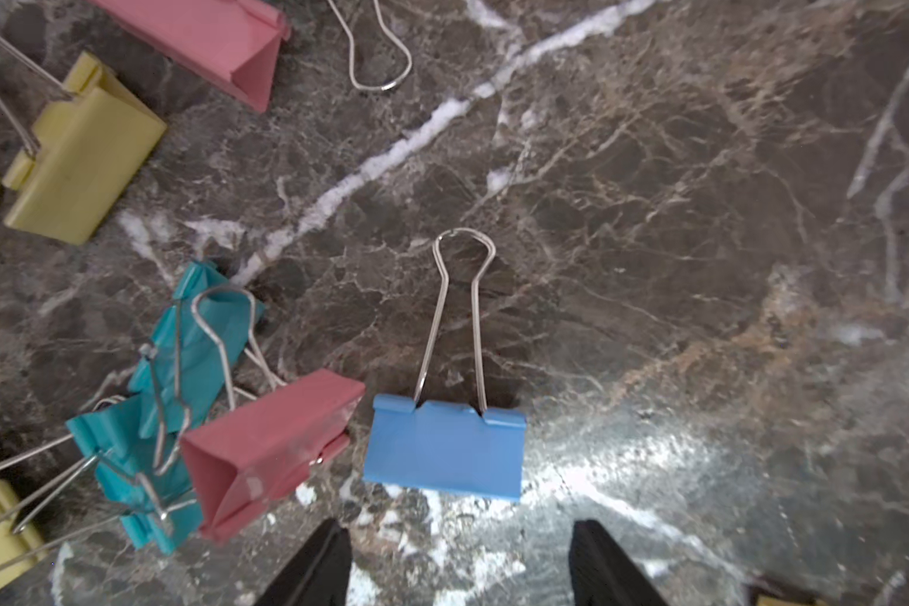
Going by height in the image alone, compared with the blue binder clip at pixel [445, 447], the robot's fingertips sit lower.
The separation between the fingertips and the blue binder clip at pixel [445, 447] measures 1.3 inches.
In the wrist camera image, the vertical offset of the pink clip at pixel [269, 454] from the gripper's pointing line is 0.5 inches up.
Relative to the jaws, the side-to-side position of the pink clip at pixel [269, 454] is 1.9 inches left.
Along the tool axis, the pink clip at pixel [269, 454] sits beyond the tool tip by 0.5 inches.
